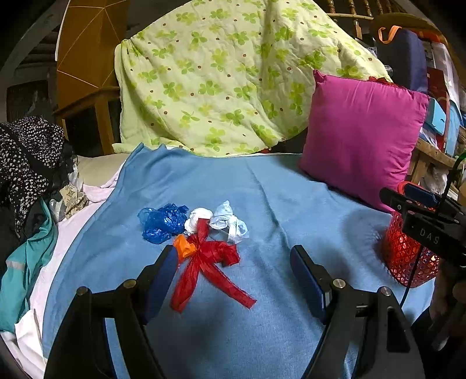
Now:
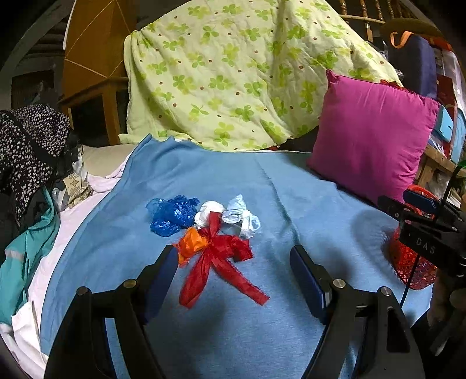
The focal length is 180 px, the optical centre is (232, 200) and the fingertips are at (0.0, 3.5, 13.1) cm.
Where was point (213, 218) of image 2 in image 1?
[201, 224]
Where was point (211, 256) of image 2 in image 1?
[199, 262]
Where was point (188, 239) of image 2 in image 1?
[177, 246]
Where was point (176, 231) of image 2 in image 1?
[167, 239]
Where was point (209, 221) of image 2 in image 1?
[198, 228]
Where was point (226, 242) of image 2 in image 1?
[214, 248]
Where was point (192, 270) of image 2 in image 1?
[182, 276]
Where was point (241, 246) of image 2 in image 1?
[228, 251]
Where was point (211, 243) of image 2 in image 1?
[199, 249]
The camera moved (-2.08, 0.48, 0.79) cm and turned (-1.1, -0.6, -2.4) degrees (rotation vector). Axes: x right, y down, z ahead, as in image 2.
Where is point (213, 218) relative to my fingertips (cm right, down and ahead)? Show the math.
Match in image 1: (201, 224)
Lens distortion: small
Without the rotation = (201, 224) rotated by (1.1, 0.6, 2.4) degrees = (202, 219)
Disparity in x = 202 - 213 = -11 px
Pixels from centre = 202 - 232 = -30 px
Depth = (focal length · move right - pixels from centre · move ahead) / disparity = (180 · (-2.08) - (-30) · 0.79) / (-11) = (-374.4 - (-23.7)) / (-11) = -350.7 / (-11) = 31.9 cm
Right of the camera = (x - centre x) · depth / focal length = (213 - 232) · 31.9 / 180 = -3.4 cm
Down from the camera = (y - centre y) · depth / focal length = (218 - 200) · 31.9 / 180 = 3.2 cm
Offset = (right, down, depth) - fingertips = (-3.4, 3.2, 31.9) - (0.0, 3.5, 13.1) = (-3.4, -0.3, 18.8) cm
Between the fingers? no
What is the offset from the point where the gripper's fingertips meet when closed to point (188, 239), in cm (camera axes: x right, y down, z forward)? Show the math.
Match in image 1: (177, 246)
Lens distortion: too large to triangulate
Depth by eye ≈ 27.8 cm
Right of the camera ≈ -7.1 cm
Down from the camera ≈ 6.3 cm
Offset = (right, down, depth) - fingertips = (-7.1, 6.3, 27.8) - (0.0, 3.5, 13.1) = (-7.1, 2.8, 14.7) cm
Between the fingers? no
